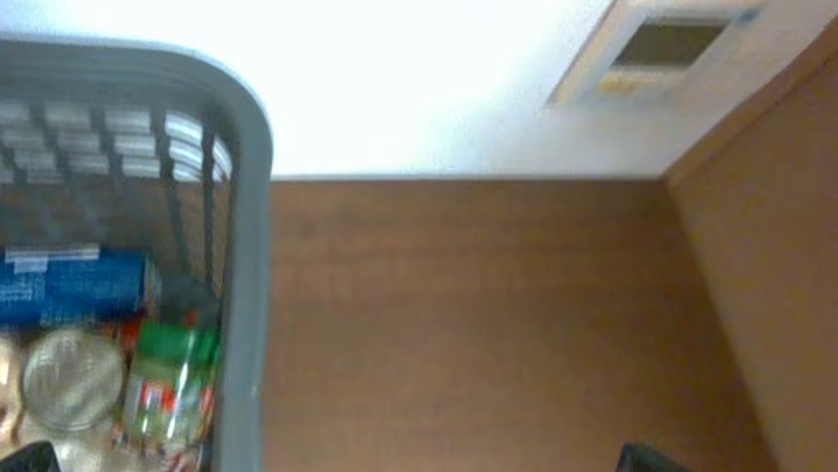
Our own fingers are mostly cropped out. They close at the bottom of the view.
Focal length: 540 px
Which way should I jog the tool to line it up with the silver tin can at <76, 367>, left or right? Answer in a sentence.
The side of the gripper that the silver tin can at <76, 367> is on is the left.
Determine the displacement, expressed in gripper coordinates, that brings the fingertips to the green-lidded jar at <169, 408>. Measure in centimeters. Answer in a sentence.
In the end effector's own frame, reaching the green-lidded jar at <169, 408> takes a move of 13.0 centimeters left, 18.4 centimeters down and 24.6 centimeters forward.
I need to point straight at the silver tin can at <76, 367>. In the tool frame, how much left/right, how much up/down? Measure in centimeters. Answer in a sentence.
To center the silver tin can at <76, 367> on the tool axis, the gripper moves 20.3 centimeters left and 16.1 centimeters down.
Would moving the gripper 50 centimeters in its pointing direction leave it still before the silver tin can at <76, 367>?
no
